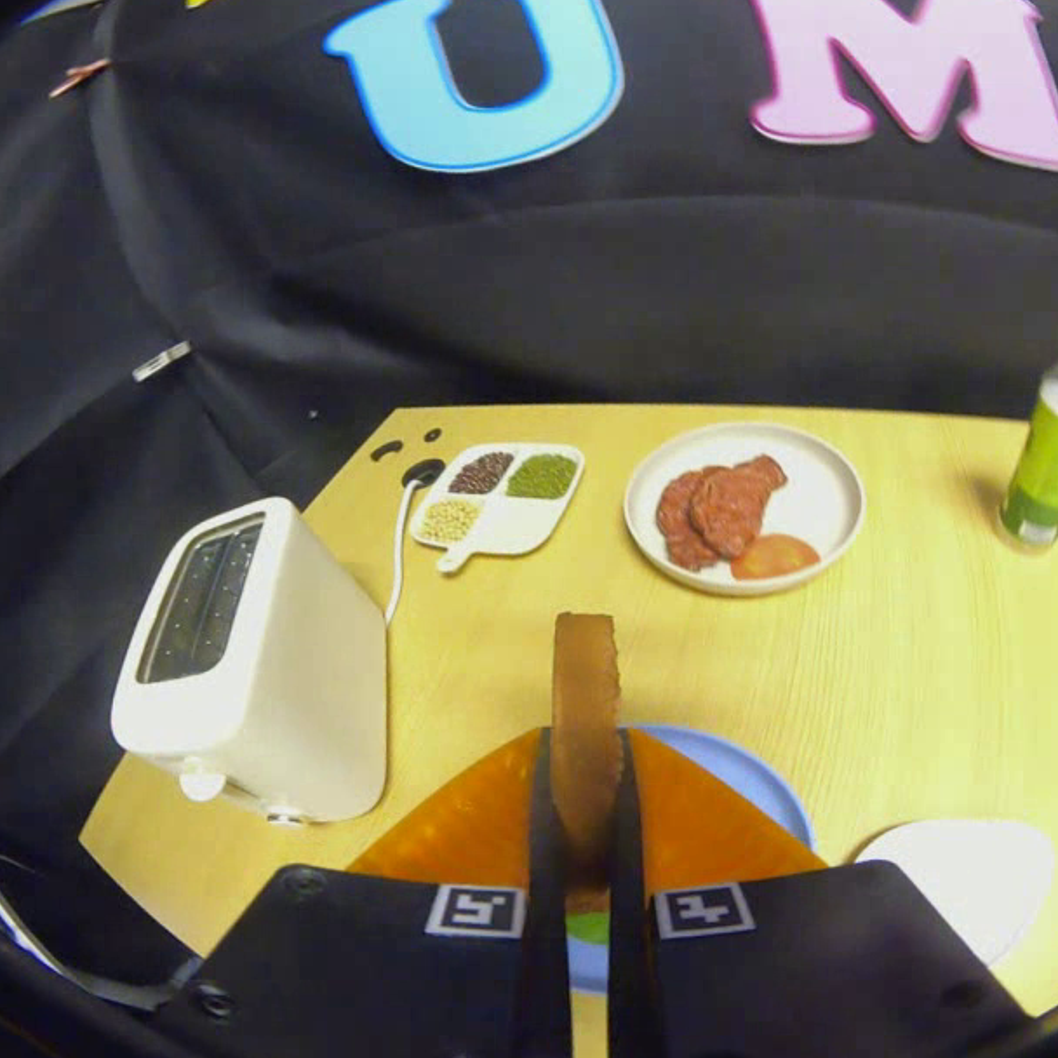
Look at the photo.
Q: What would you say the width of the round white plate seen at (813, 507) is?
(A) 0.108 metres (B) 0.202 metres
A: B
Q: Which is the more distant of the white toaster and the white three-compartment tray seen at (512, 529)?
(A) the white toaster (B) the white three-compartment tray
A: B
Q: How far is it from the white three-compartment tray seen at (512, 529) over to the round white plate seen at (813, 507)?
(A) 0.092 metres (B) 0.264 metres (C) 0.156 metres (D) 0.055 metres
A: B
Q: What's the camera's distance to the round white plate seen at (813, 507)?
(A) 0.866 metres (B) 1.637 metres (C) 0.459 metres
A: C
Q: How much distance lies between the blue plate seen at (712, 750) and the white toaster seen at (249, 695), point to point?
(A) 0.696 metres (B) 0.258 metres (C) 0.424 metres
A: B
